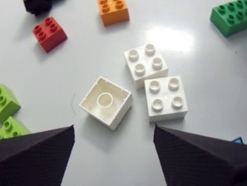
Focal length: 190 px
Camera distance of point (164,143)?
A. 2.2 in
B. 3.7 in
B
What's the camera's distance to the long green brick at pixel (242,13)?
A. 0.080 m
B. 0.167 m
B
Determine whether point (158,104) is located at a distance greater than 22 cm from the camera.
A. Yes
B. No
B
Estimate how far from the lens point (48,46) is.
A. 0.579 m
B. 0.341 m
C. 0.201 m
C
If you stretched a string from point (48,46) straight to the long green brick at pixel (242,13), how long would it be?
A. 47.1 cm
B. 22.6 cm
B
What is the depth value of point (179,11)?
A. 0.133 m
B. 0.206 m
B
